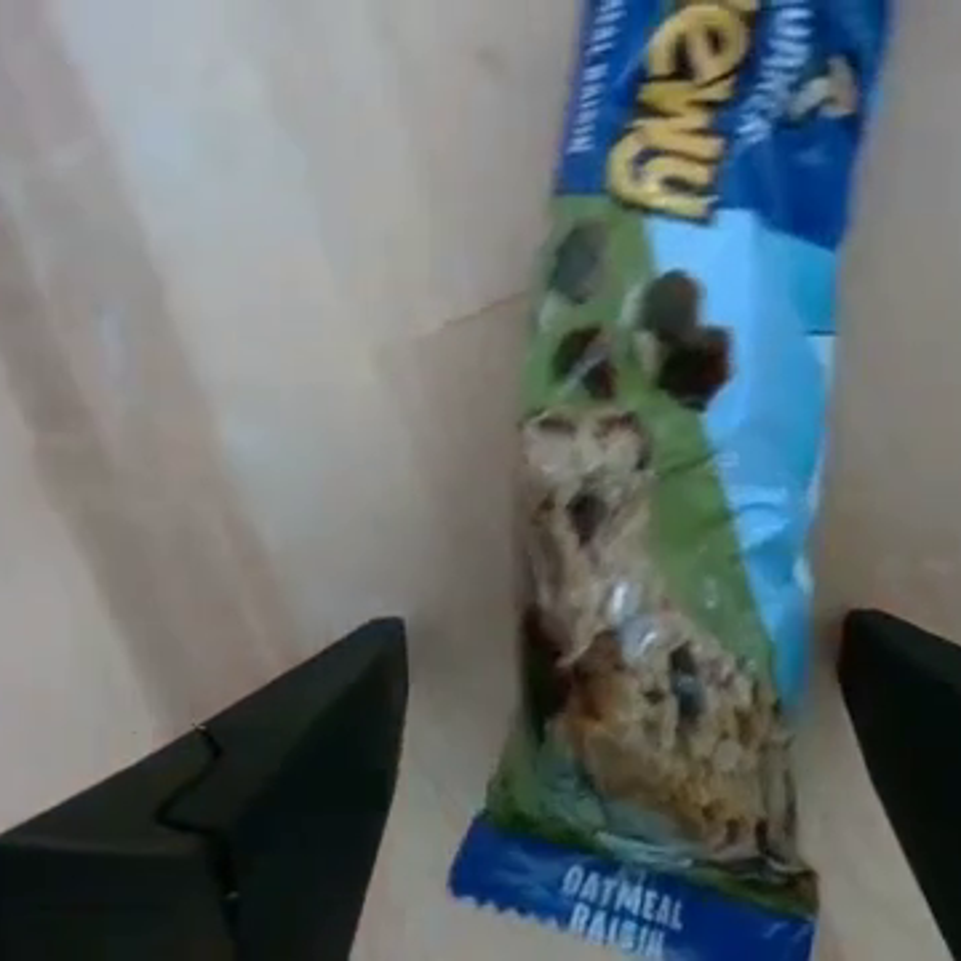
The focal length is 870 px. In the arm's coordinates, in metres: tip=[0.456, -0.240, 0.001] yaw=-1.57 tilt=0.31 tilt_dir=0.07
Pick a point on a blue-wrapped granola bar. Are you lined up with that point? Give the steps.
Blue-wrapped granola bar: pixel (684, 481)
Going straight down, the gripper lands at: (623, 640)
Gap right in the image ≈ 0.004 m
Gap up in the image ≈ 0.021 m
Image right, in the arm's axes = (cos(yaw), sin(yaw)) = (cos(-1.57), sin(-1.57)) = (0.001, -1.000)
Image up, in the arm's axes = (-sin(yaw), cos(yaw)) = (1.000, 0.001)
Move = gap right × image right + gap up × image up = 0.004 × (0.001, -1.000) + 0.021 × (1.000, 0.001) = (0.021, -0.004) m
Target = tip + move = (0.456, -0.240) + (0.021, -0.004) = (0.477, -0.244) m
Distance to move = √(0.021² + (-0.004)²) = 0.021 m
Lined up (within 0.02 m)? 0.021 ≥ 0.02, so no
